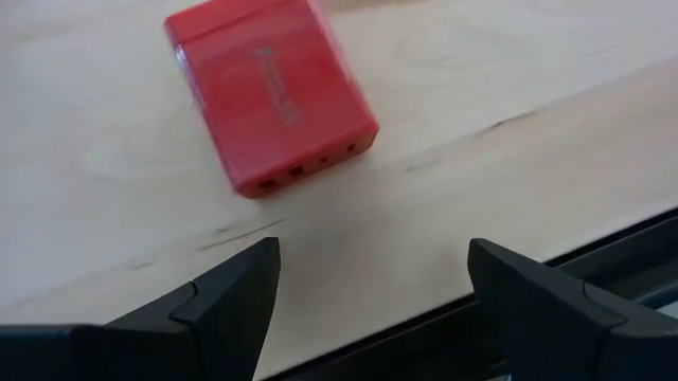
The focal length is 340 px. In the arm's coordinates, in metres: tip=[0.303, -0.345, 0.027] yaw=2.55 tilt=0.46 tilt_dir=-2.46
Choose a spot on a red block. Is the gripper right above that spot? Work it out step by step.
Red block: at (269, 95)
Spot straight below the gripper: (365, 250)
Offset right in the image ≈ -0.032 m
Offset up in the image ≈ 0.045 m
Image right, in the arm's axes = (cos(yaw), sin(yaw)) = (cos(2.55), sin(2.55)) = (-0.830, 0.558)
Image up, in the arm's axes = (-sin(yaw), cos(yaw)) = (-0.558, -0.830)
Move = offset right × image right + offset up × image up = -0.032 × (-0.830, 0.558) + 0.045 × (-0.558, -0.830) = (0.001, -0.055) m
New position = tip + move = (0.303, -0.345) + (0.001, -0.055) = (0.304, -0.400) m
Length of the move = √(0.001² + (-0.055)²) = 0.055 m
Lined up (within 0.02 m)? 0.055 ≥ 0.02, so no
